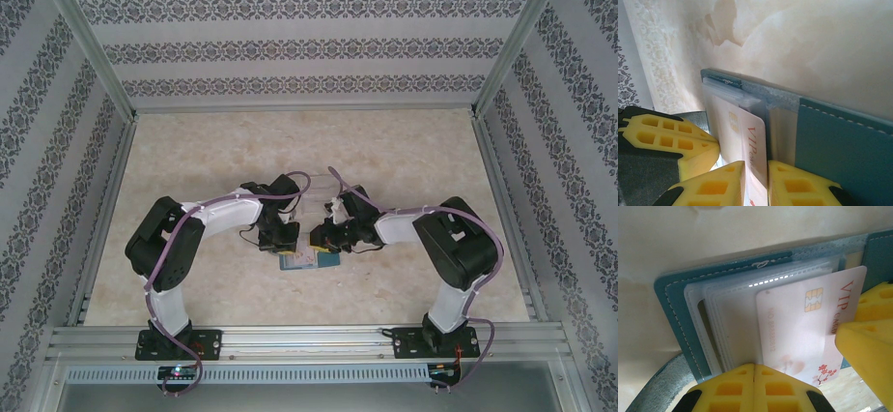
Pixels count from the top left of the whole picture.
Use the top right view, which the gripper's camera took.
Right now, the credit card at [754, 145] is 0.015 m from the gripper tips.
